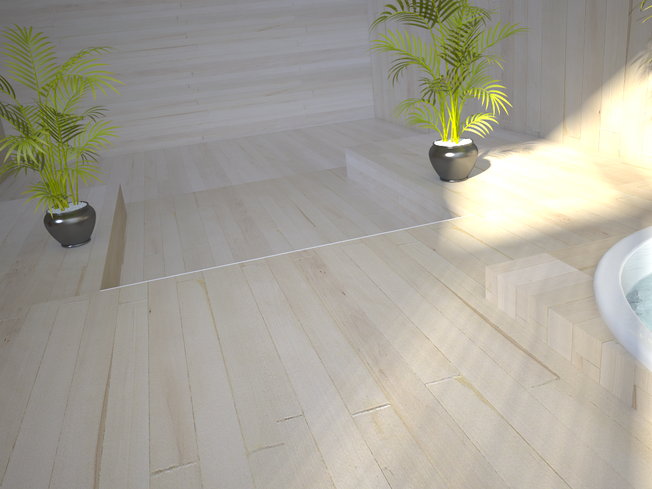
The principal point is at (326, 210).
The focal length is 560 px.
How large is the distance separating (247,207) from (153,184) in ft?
4.68

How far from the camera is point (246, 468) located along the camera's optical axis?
1354 mm

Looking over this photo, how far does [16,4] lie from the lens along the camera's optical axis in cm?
620

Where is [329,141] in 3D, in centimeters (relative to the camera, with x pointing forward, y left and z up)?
(648, -4, 80)

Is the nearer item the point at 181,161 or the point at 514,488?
the point at 514,488

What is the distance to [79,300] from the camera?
236cm

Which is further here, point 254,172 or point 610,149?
point 254,172

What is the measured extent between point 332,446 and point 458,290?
91 centimetres

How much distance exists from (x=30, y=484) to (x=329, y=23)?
6.69 m

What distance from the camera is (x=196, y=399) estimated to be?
1.63m

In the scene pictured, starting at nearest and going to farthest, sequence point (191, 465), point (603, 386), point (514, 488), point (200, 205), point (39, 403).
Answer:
point (514, 488) < point (191, 465) < point (603, 386) < point (39, 403) < point (200, 205)

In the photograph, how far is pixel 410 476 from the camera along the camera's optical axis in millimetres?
1283

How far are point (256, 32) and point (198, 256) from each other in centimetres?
437

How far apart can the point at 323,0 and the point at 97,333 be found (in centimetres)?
603

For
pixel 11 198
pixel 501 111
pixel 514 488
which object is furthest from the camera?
pixel 11 198

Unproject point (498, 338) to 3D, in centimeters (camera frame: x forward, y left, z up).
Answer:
(179, -55, -40)

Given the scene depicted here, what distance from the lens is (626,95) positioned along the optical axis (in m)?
3.56

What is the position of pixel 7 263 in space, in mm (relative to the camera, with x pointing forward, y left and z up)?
(2875, 1626, -268)

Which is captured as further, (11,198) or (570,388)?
(11,198)

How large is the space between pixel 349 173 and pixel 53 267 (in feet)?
8.63

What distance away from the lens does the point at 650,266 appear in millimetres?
2053

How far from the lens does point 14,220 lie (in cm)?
362

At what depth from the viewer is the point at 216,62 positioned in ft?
22.9
